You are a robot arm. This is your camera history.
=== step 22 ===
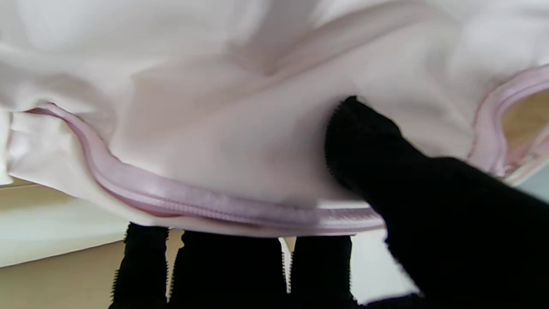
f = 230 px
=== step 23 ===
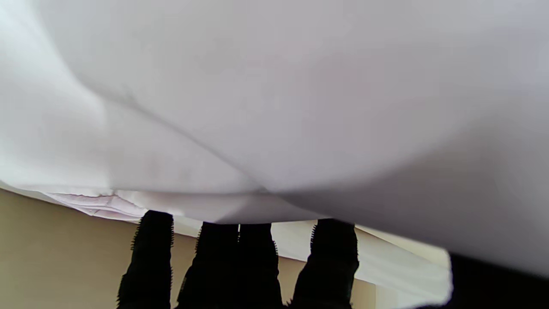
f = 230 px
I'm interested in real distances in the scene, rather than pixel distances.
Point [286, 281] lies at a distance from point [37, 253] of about 276 mm.
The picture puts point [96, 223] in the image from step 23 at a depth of 248 mm.
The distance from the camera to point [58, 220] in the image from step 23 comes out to 234 mm.
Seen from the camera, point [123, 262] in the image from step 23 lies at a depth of 251 mm.
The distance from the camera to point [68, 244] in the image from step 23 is 234 mm.
